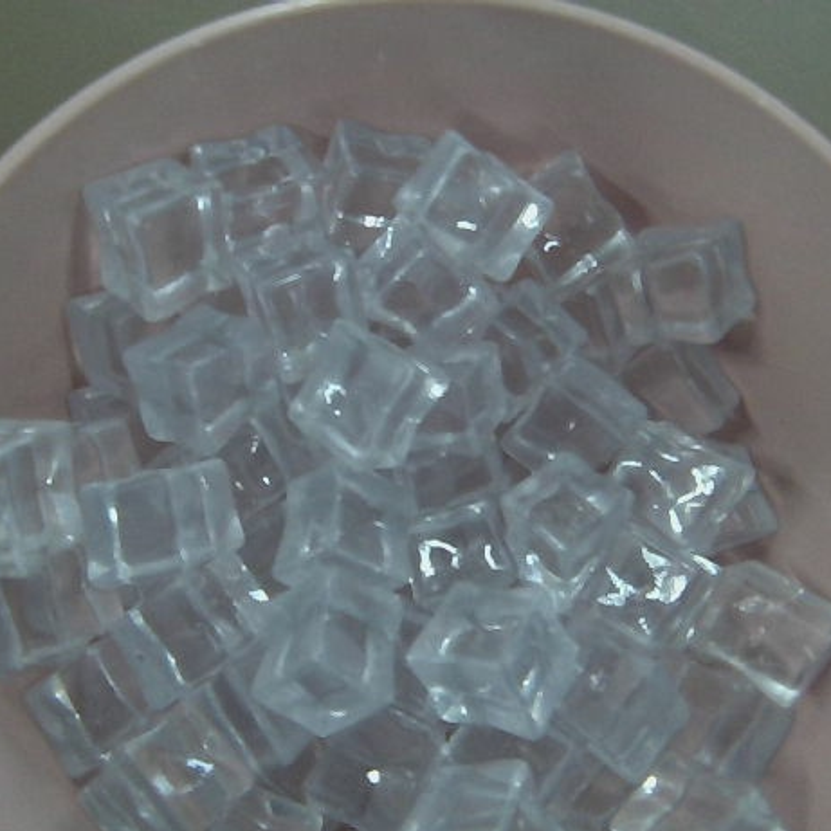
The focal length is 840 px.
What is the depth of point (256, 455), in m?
0.192
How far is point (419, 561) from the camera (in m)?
0.189
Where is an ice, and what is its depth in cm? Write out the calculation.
Position in the image: (469, 202)
Edges: (420, 168), (525, 247)
Size in pixels = √((525 - 420)² + (247 - 168)²) = 131 px
Physical size ≈ 3.0 cm
Depth = focal length · physical size / size in pixels = 840 · 3.0 / 131 = 19.2 cm
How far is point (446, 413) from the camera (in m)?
0.192
